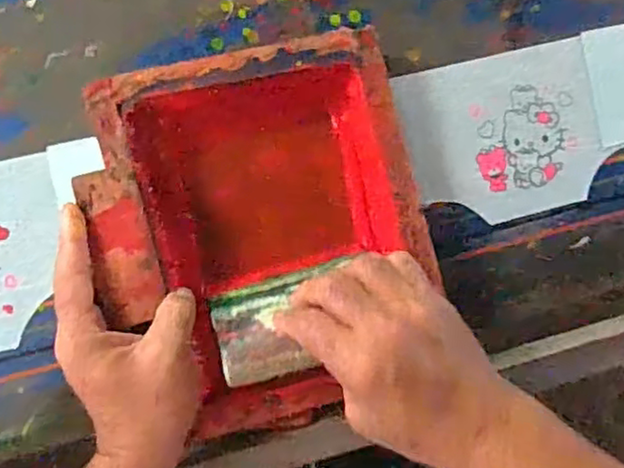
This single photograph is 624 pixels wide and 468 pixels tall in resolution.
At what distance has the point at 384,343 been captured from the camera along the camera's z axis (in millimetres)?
370

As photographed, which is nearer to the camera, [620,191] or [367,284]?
[367,284]

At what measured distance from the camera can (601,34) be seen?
564 mm

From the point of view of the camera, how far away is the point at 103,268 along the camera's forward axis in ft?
1.407

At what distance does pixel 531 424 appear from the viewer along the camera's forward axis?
0.381 metres

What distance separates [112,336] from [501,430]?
24.2 cm

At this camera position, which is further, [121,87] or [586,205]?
[586,205]

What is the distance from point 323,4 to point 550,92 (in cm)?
20.5

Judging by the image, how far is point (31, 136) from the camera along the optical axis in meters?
0.485

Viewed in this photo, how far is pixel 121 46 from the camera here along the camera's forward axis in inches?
19.59

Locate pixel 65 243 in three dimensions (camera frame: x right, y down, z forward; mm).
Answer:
(-159, 6, 414)

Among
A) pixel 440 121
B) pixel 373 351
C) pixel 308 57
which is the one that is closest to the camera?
pixel 373 351

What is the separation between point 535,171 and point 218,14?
290 mm

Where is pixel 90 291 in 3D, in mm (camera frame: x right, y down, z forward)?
(-143, 37, 415)

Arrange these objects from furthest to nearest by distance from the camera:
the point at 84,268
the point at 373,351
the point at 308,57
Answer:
the point at 308,57, the point at 84,268, the point at 373,351

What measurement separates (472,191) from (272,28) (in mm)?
210

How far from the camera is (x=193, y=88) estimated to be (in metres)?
0.472

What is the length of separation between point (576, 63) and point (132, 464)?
1.549 ft

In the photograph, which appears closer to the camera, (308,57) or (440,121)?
(308,57)

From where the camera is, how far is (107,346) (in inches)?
15.91

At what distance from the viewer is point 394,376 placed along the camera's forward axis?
37.0 cm

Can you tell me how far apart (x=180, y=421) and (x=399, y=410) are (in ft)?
0.463

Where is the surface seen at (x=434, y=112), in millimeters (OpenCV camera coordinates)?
(101, -99, 532)
